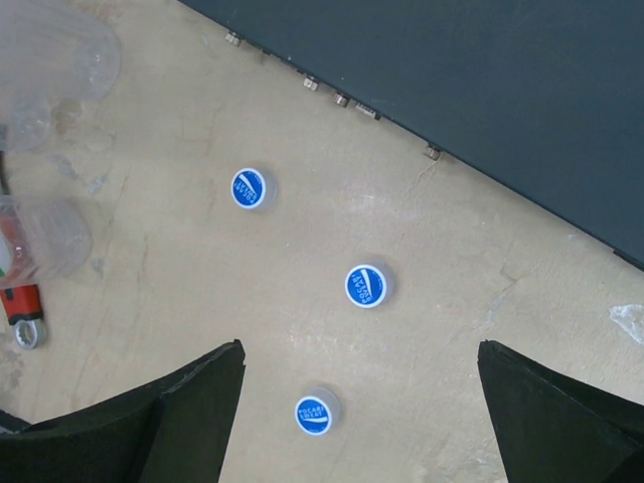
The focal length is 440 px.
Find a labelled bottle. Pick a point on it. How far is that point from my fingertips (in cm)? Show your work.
Where the fingertips would meet: at (361, 354), depth ≈ 14.6 cm
Labelled bottle: at (12, 240), depth ≈ 32.1 cm
Ahead = object depth - fingertip depth = 32.1 - 14.6 = 17.5 cm
Right of the fingertips ≈ -26.2 cm
Down from the fingertips ≈ -4.0 cm
Total distance = √(ahead² + right² + down²) = √(17.5² + (-26.2)² + (-4.0)²) = 31.8 cm
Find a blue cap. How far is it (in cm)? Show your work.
Pixel: (249, 186)
Opposite edges: (250, 168), (250, 208)
Apparent size = 208 - 168 = 40 px
Actual size ≈ 2.8 cm
Depth = focal length × actual size / apparent size = 440 × 2.8 / 40 = 30.8 cm
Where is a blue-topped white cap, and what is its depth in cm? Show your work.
Pixel: (367, 286)
Opposite edges: (345, 286), (387, 286)
Apparent size = 387 - 345 = 42 px
Actual size ≈ 2.8 cm
Depth = focal length × actual size / apparent size = 440 × 2.8 / 42 = 29.3 cm
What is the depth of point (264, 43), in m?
0.265
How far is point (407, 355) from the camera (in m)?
0.298
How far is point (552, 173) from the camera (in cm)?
21.9
